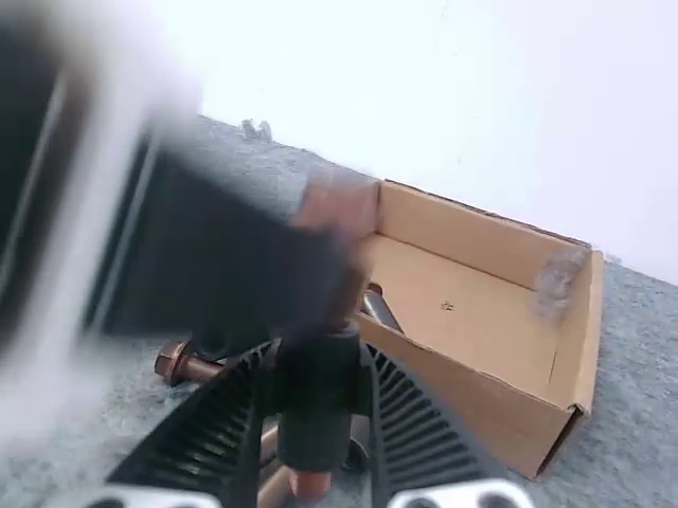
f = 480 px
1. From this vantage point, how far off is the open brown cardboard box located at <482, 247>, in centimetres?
31.7
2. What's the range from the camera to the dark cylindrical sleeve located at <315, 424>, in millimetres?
113
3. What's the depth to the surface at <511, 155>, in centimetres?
40.5
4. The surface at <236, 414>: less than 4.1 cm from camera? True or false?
False
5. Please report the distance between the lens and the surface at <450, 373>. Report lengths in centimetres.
18.5
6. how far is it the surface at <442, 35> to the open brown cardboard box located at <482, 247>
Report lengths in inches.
7.8
